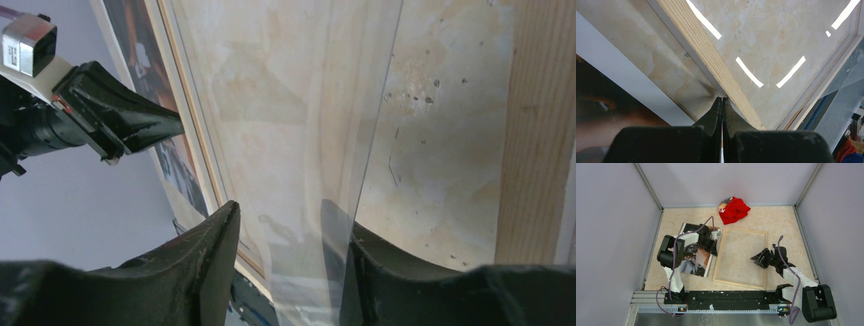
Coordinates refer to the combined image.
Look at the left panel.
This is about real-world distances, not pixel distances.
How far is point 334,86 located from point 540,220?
104mm

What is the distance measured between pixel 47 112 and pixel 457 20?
15.44 inches

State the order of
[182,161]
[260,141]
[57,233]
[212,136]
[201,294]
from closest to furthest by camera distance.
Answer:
[201,294]
[260,141]
[212,136]
[182,161]
[57,233]

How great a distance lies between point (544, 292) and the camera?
0.031 metres

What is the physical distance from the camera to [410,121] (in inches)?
5.05

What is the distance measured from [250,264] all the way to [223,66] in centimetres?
22.8

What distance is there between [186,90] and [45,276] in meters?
0.328

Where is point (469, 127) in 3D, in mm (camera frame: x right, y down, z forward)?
(68, -14, 110)

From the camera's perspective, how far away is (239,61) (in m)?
0.228

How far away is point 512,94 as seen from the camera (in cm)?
9.4

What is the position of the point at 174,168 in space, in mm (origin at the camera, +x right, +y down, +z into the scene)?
(-213, 7, 548)

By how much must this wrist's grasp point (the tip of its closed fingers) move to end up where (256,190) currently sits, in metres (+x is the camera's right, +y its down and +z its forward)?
(-0.027, 0.004, 0.141)

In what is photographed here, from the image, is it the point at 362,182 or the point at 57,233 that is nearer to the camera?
the point at 362,182

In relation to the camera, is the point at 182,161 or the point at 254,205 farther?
the point at 182,161

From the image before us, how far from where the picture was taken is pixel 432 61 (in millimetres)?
112

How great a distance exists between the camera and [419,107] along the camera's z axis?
0.123 metres

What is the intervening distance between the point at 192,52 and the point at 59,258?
70.2 cm

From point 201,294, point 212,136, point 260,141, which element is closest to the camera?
point 201,294

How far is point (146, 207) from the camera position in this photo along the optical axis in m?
0.810

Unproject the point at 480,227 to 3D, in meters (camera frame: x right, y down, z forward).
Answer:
(0.079, 0.026, 0.120)

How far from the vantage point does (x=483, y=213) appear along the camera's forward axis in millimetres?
117

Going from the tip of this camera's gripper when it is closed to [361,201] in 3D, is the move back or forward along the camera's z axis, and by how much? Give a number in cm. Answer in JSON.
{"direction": "forward", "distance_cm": 2.2}

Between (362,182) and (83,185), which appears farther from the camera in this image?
(83,185)

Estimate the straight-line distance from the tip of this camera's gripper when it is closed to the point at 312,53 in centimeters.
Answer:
8.5

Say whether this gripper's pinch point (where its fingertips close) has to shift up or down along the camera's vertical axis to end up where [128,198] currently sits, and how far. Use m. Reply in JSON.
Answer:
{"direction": "down", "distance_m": 0.070}

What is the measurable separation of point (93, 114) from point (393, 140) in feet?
1.031

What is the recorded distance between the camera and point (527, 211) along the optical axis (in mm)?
103
